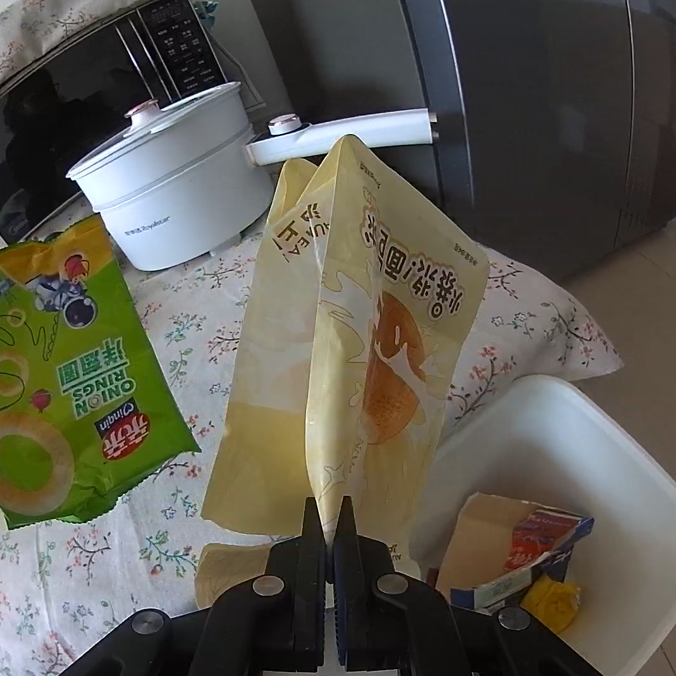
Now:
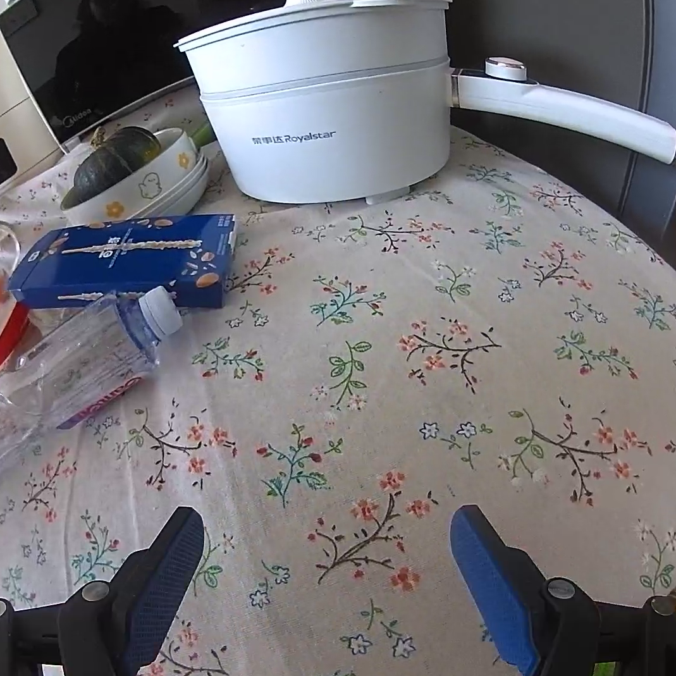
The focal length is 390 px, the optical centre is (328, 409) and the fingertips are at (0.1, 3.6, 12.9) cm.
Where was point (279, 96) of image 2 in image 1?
[131, 202]
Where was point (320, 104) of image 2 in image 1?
[156, 201]
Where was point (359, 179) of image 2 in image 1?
[199, 241]
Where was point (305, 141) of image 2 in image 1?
[154, 227]
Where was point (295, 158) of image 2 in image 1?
[154, 238]
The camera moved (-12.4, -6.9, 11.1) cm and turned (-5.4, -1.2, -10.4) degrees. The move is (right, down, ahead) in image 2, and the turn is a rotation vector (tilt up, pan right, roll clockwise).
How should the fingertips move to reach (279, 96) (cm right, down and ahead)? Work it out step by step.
Match in image 1: (131, 202)
Lens distortion: too large to triangulate
Depth ~ 20.2 cm
Right of the camera ~ -3.4 cm
Down from the camera ~ -21.5 cm
From the fingertips = (right, down, depth) - fingertips = (-3.4, -21.5, 20.2) - (0.1, 3.6, 12.9) = (-3.5, -25.1, 7.3) cm
Between the fingers? no
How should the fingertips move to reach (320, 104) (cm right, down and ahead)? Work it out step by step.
Match in image 1: (156, 201)
Lens distortion: too large to triangulate
Depth ~ 20.5 cm
Right of the camera ~ -0.6 cm
Down from the camera ~ -20.7 cm
From the fingertips = (right, down, depth) - fingertips = (-0.6, -20.7, 20.5) - (0.1, 3.6, 12.9) = (-0.7, -24.3, 7.6) cm
Between the fingers? no
